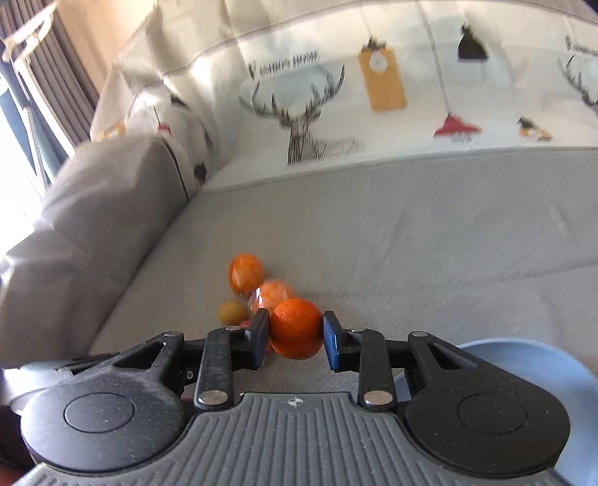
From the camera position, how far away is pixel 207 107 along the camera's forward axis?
0.451m

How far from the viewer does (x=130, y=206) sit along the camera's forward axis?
12.12 inches

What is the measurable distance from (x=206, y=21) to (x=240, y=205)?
36.2 cm

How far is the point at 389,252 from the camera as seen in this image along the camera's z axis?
24.9 centimetres

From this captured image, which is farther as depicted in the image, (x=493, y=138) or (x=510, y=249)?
(x=493, y=138)

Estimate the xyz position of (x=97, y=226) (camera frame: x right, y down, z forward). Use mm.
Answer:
(-234, -28, 269)

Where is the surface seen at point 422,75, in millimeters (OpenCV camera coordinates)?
(199, -277, 345)

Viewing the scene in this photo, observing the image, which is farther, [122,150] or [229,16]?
[229,16]

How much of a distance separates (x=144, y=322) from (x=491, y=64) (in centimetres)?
61.6

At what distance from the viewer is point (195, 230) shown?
1.223 feet

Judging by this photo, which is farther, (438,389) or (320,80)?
(320,80)

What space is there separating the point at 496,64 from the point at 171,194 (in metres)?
0.565

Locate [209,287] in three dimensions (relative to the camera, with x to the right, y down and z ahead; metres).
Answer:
(-0.094, 0.039, 0.291)

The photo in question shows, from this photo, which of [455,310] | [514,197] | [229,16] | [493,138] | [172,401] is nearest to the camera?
[172,401]

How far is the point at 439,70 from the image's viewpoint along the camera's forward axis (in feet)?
1.084

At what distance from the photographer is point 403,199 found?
290 millimetres

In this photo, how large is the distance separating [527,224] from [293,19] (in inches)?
17.51

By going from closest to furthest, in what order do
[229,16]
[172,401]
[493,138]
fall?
[172,401] < [493,138] < [229,16]

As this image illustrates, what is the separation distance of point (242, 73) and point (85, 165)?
30.1 centimetres

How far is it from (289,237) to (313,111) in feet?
0.829

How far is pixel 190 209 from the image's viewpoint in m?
0.415

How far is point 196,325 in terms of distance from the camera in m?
0.259

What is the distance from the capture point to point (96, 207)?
26.9 centimetres
